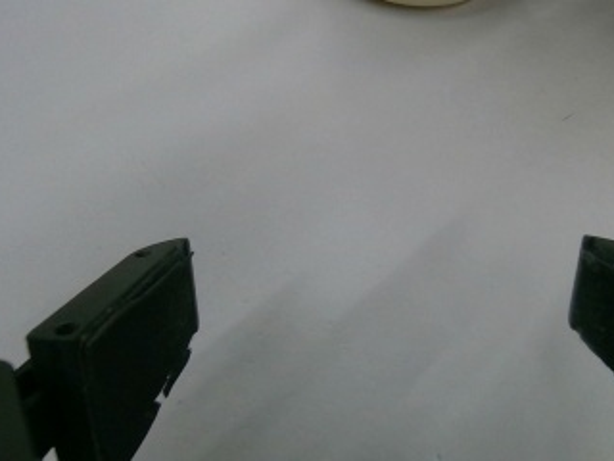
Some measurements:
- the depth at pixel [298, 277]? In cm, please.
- around 13.4 centimetres
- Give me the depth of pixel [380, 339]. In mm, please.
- around 124 millimetres
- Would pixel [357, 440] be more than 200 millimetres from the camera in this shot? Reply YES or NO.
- NO
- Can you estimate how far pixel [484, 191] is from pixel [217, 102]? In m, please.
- around 0.109 metres
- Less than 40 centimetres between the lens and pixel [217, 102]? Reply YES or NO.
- YES
